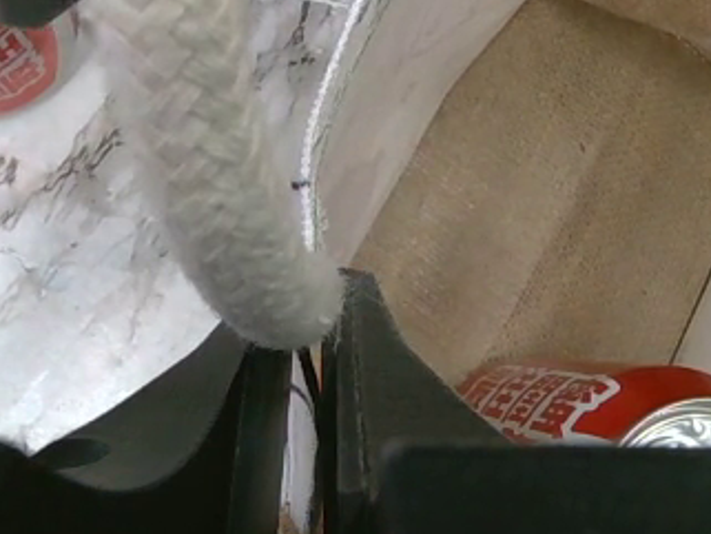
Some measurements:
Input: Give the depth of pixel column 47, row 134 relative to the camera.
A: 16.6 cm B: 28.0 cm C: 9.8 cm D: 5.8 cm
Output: B
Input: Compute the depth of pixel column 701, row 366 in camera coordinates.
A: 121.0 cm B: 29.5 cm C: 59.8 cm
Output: B
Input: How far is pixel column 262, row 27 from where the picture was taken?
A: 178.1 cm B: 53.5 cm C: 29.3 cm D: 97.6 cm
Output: C
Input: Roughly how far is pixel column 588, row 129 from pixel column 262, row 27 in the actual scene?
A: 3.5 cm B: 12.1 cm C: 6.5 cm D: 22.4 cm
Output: B
